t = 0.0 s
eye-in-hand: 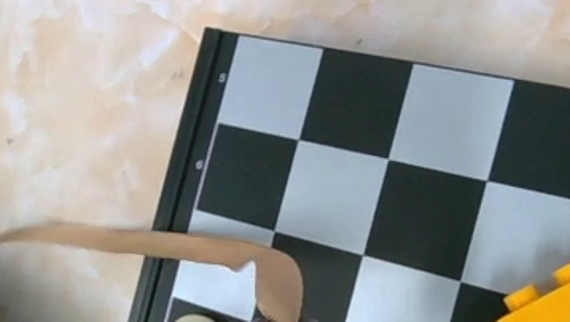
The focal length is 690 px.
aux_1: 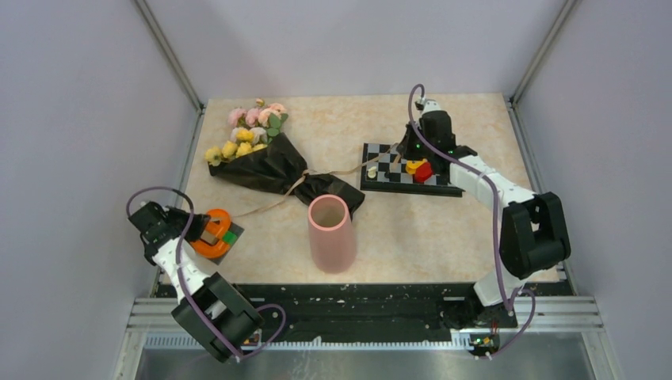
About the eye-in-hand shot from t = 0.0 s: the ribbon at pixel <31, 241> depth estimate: 34.7 cm.
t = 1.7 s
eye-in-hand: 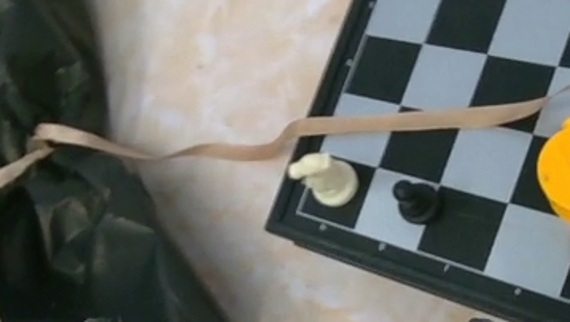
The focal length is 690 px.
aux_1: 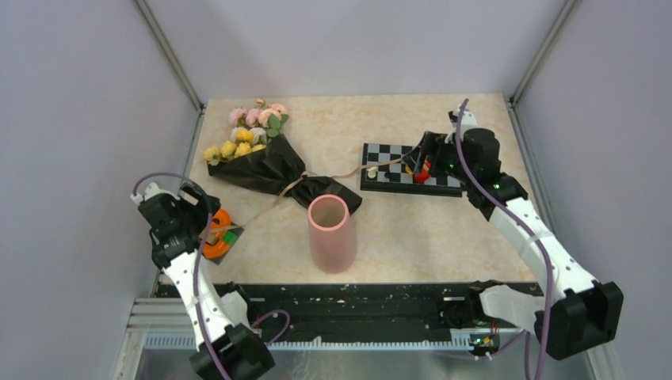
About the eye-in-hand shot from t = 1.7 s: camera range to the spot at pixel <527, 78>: 34.0 cm.
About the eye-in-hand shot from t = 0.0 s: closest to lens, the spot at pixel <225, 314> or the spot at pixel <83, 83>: The spot at pixel <225, 314>.
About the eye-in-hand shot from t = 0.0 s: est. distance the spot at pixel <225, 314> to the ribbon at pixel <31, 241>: 13.7 cm.
